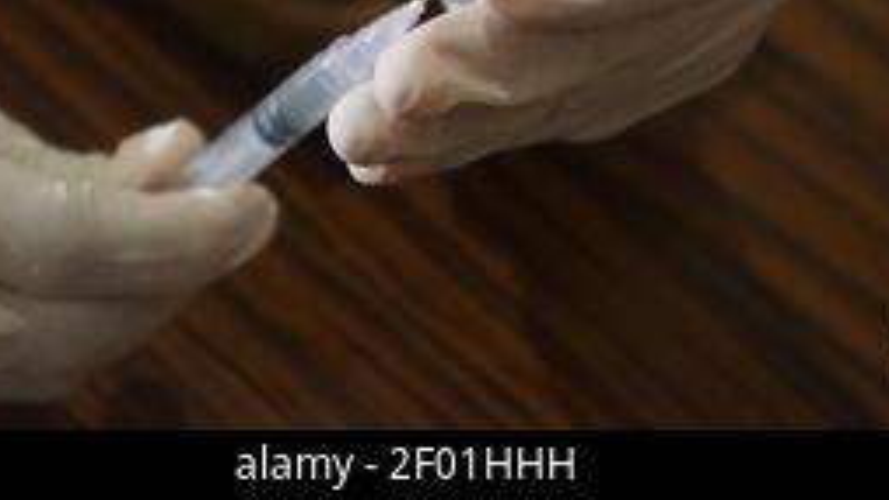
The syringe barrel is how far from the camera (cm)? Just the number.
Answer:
52
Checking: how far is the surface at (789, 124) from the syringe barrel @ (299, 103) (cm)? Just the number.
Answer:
14
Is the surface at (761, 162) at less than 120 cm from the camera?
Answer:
Yes
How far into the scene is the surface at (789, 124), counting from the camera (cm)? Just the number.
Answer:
61
